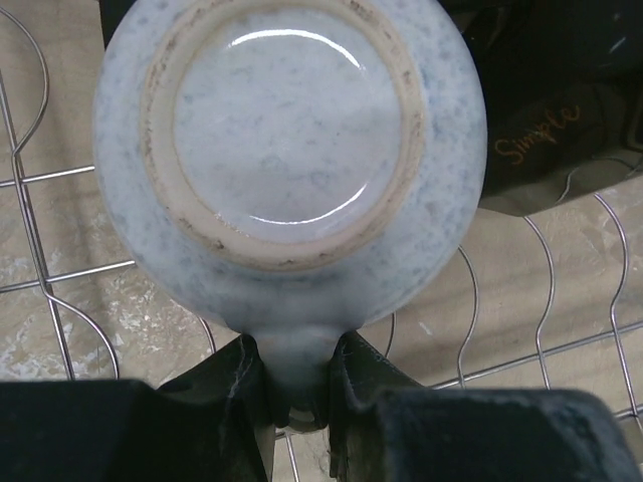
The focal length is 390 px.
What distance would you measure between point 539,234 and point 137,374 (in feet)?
0.759

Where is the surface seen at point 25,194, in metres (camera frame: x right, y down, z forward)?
(-0.150, -0.025, 0.193)

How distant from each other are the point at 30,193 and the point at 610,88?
0.238 m

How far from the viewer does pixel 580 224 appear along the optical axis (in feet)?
0.755

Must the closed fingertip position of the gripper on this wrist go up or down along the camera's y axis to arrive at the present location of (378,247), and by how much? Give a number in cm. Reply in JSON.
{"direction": "up", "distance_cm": 2.4}

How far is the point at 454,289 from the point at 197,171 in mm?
177

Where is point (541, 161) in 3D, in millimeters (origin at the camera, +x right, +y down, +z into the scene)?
(66, -26, 120)

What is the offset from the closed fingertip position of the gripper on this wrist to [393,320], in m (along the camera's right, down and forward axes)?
(0.044, 0.016, 0.062)

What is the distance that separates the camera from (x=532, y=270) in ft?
0.734

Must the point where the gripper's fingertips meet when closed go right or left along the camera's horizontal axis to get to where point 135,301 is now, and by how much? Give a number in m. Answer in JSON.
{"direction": "left", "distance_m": 0.088}

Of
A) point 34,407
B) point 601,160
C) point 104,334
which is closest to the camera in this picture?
point 34,407

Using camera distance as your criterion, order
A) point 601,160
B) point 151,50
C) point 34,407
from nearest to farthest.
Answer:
point 34,407, point 151,50, point 601,160

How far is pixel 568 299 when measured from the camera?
0.225 meters

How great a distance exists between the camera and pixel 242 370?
84mm

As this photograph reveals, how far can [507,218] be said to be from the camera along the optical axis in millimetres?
225

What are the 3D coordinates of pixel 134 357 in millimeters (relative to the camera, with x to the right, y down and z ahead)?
(-96, 57, 193)

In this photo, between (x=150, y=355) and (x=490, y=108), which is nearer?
(x=490, y=108)

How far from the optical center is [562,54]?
0.302 feet

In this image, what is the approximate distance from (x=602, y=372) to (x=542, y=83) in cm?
19.9

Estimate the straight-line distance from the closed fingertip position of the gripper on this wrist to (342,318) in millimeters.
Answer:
62

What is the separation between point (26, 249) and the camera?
0.627 ft

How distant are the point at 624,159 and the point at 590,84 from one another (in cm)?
3.1

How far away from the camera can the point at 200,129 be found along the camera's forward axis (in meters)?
0.073

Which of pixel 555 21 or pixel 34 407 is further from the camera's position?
pixel 555 21

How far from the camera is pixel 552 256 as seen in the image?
226mm

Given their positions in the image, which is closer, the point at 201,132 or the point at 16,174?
the point at 201,132
